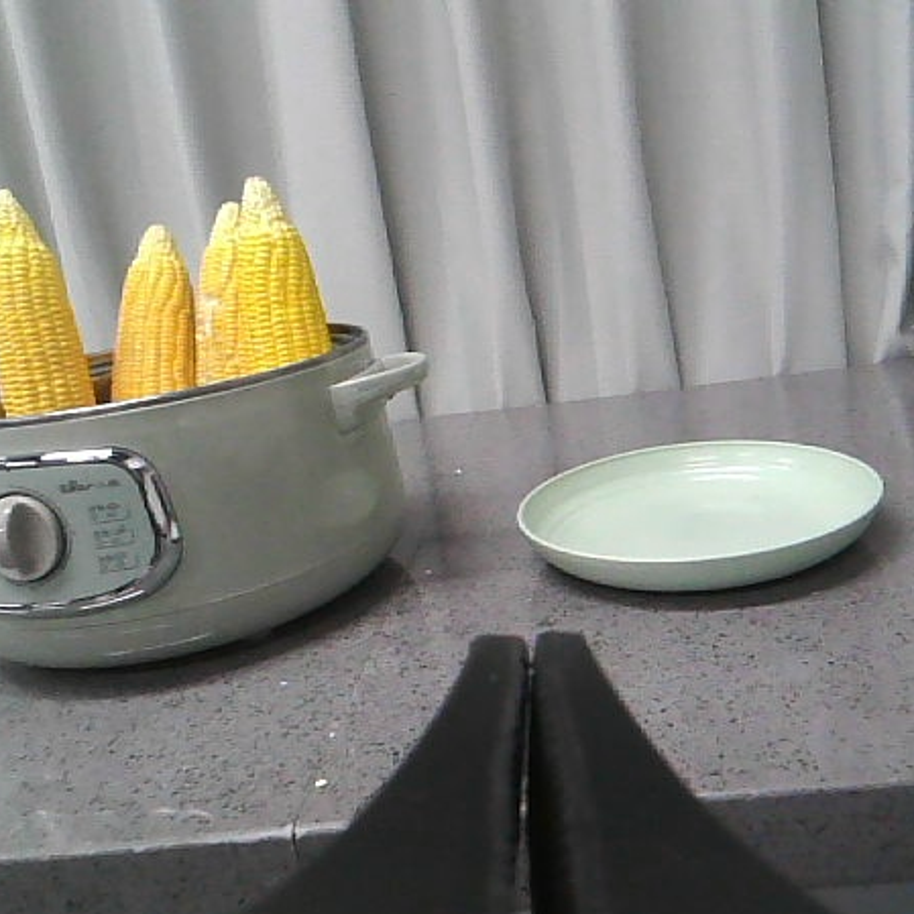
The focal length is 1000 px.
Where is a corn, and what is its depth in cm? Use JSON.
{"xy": [35, 340], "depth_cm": 56.9}
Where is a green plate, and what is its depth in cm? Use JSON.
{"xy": [701, 513], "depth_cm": 59.3}
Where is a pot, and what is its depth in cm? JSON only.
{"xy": [172, 524], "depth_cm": 46.1}
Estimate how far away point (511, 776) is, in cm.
8.6
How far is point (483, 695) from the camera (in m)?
0.099
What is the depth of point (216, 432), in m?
0.469
